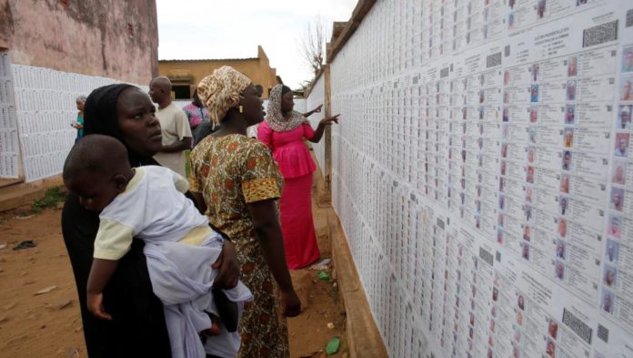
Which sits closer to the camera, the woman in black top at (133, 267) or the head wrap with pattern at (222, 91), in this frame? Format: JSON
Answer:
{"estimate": "woman in black top"}
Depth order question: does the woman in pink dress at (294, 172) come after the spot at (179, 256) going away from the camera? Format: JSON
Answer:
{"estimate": true}
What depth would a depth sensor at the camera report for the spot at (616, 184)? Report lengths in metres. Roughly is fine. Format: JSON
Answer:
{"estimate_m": 1.4}
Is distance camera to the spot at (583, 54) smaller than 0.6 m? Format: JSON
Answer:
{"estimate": false}
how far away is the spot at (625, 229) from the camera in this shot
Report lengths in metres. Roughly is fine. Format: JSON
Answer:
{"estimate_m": 1.4}
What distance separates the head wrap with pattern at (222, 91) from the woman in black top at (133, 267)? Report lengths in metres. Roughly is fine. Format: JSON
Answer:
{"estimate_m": 0.9}
